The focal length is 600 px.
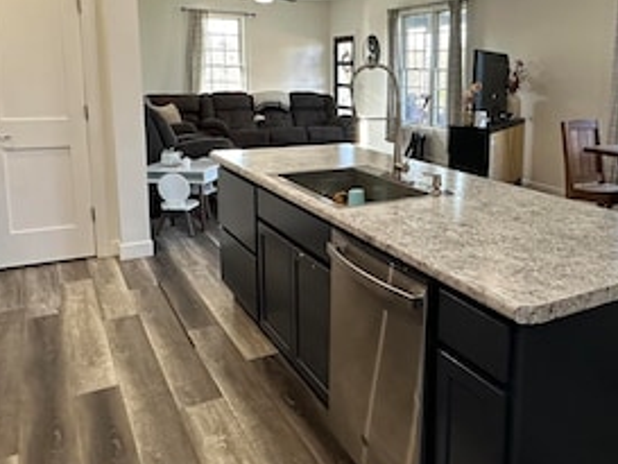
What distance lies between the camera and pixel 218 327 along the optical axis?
10.8 ft

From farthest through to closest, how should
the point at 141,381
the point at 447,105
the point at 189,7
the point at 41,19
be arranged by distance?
the point at 189,7, the point at 447,105, the point at 41,19, the point at 141,381

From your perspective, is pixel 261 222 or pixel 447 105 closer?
pixel 261 222

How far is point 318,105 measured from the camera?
932 cm

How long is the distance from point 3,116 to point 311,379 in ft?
9.08

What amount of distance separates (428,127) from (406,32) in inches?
70.7

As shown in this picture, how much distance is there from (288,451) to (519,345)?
1229 mm

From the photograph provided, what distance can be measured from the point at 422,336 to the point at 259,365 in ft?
4.73

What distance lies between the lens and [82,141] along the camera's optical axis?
13.9 feet

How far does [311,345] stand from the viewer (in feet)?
7.91

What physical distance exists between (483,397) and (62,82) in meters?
3.60

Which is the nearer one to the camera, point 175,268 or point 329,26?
point 175,268

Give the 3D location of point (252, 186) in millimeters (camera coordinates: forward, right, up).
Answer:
(2890, -232, 230)

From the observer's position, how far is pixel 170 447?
2360mm

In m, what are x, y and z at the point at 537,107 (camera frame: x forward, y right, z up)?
(6.10, 2.54, 1.38)

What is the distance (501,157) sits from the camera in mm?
6071

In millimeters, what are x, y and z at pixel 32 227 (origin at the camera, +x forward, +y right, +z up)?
(4297, -1710, 72)

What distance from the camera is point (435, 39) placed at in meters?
7.63

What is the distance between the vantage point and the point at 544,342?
4.26 feet

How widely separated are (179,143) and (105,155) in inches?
115

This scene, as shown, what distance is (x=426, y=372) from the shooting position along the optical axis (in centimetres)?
159

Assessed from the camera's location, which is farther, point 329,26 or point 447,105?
point 329,26

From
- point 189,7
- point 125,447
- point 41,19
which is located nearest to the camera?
point 125,447
